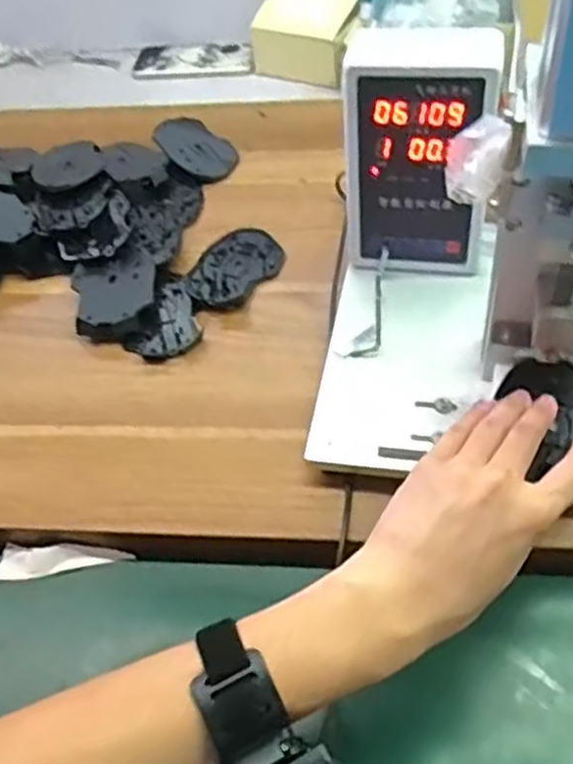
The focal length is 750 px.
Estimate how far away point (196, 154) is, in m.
0.82
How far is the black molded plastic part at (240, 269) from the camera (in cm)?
69.4
